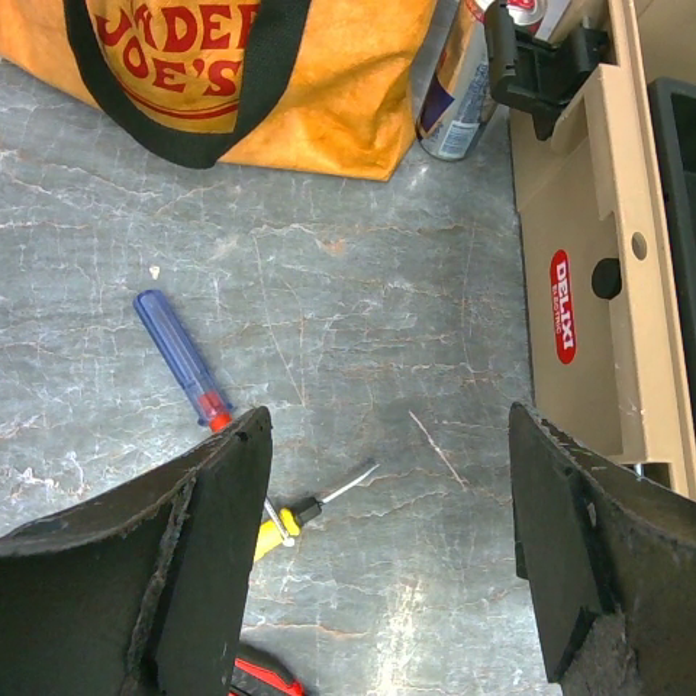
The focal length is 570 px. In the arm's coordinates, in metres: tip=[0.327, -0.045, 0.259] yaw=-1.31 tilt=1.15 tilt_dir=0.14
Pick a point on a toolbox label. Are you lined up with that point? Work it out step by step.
Toolbox label: at (564, 305)
Where the gripper would land if lowered straight down: (302, 476)
Error right in the image ≈ 0.161 m
Error up in the image ≈ 0.108 m
Image right, in the arm's axes = (cos(yaw), sin(yaw)) = (cos(-1.31), sin(-1.31)) = (0.258, -0.966)
Image up, in the arm's axes = (-sin(yaw), cos(yaw)) = (0.966, 0.258)
Move = error right * image right + error up * image up = 0.161 * (0.258, -0.966) + 0.108 * (0.966, 0.258) = (0.146, -0.128) m
Goal = tip + move = (0.327, -0.045) + (0.146, -0.128) = (0.473, -0.173) m
Distance to move = sqrt(0.146^2 + (-0.128)^2) = 0.194 m
Lined up (within 0.02 m)? 0.194 >= 0.02, so no
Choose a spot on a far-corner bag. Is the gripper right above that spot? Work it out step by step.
Far-corner bag: at (215, 87)
Where the gripper would land if lowered straight down: (302, 476)
Error right in the image ≈ -0.068 m
Error up in the image ≈ 0.215 m
Image right, in the arm's axes = (cos(yaw), sin(yaw)) = (cos(-1.31), sin(-1.31)) = (0.258, -0.966)
Image up, in the arm's axes = (-sin(yaw), cos(yaw)) = (0.966, 0.258)
Move = error right * image right + error up * image up = -0.068 * (0.258, -0.966) + 0.215 * (0.966, 0.258) = (0.190, 0.121) m
Goal = tip + move = (0.327, -0.045) + (0.190, 0.121) = (0.517, 0.076) m
Distance to move = sqrt(0.190^2 + 0.121^2) = 0.225 m
Lined up (within 0.02 m)? 0.225 >= 0.02, so no
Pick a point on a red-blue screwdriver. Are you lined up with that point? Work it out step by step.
Red-blue screwdriver: at (179, 360)
Where the gripper would land if lowered straight down: (302, 476)
Error right in the image ≈ -0.082 m
Error up in the image ≈ 0.070 m
Image right, in the arm's axes = (cos(yaw), sin(yaw)) = (cos(-1.31), sin(-1.31)) = (0.258, -0.966)
Image up, in the arm's axes = (-sin(yaw), cos(yaw)) = (0.966, 0.258)
Move = error right * image right + error up * image up = -0.082 * (0.258, -0.966) + 0.070 * (0.966, 0.258) = (0.046, 0.097) m
Goal = tip + move = (0.327, -0.045) + (0.046, 0.097) = (0.373, 0.052) m
Distance to move = sqrt(0.046^2 + 0.097^2) = 0.107 m
Lined up (within 0.02 m)? 0.107 >= 0.02, so no
